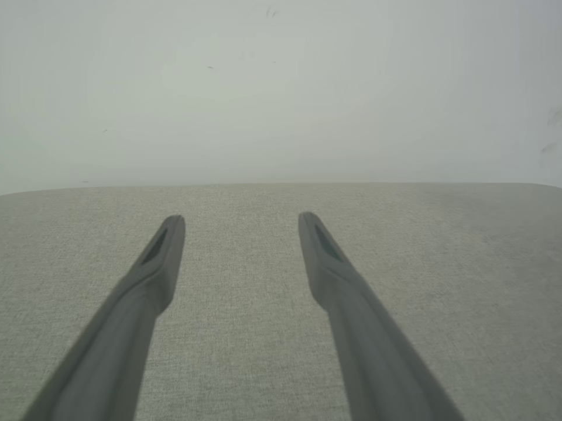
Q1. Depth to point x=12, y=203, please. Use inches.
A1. 14.8 inches

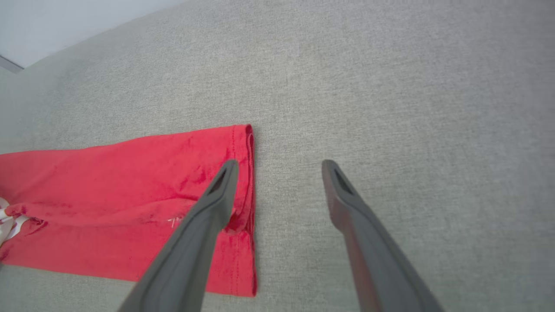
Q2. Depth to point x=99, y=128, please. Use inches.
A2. 10.8 inches

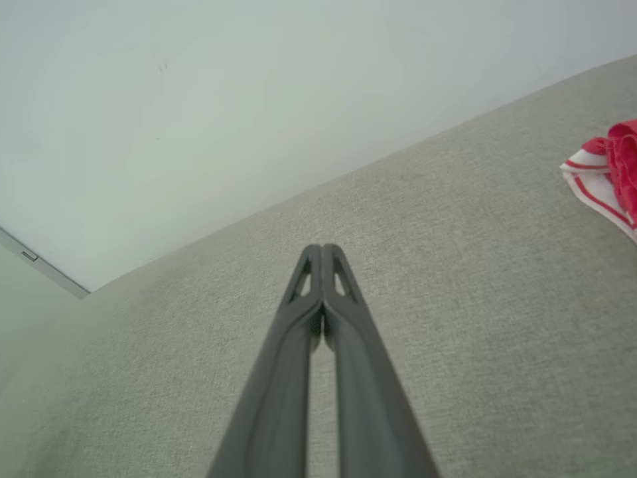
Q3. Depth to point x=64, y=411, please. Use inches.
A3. 14.1 inches

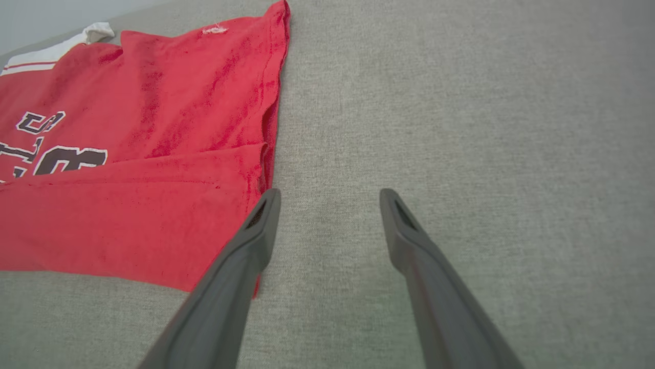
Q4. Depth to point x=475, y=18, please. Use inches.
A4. 8.1 inches

